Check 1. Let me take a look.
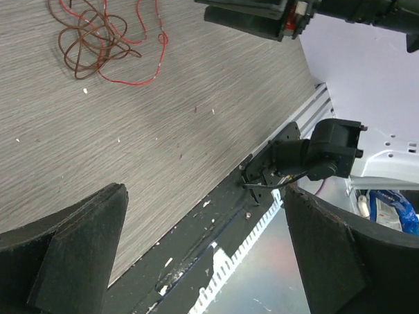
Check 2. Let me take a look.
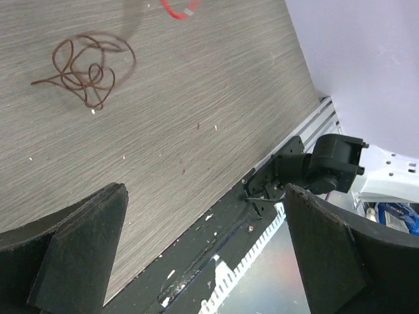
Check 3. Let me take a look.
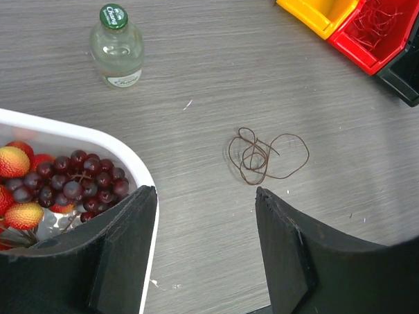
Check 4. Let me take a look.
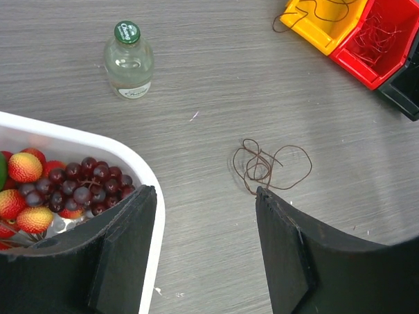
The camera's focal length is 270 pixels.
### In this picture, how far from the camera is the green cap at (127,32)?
11.5 in

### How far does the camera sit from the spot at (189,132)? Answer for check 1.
14.8 in

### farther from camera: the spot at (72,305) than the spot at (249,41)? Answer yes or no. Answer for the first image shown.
no

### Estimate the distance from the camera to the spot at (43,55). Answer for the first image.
10.2 in

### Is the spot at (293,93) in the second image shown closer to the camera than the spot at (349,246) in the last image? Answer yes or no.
no

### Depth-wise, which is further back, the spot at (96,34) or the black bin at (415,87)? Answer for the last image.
the black bin at (415,87)

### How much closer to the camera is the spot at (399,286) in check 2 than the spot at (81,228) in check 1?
1.4 in

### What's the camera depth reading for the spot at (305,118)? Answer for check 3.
20.4 in

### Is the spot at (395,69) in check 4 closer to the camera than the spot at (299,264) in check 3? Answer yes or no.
no

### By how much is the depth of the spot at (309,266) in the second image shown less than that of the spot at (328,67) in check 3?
16.7 in

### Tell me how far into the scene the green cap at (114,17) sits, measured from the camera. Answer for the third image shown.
10.7 in

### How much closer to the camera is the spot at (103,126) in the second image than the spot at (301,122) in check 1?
11.3 in

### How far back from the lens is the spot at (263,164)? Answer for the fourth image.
19.7 in

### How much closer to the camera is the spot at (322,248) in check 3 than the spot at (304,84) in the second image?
22.3 in

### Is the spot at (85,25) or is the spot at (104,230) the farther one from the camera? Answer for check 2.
the spot at (85,25)

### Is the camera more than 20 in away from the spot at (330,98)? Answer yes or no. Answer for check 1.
yes

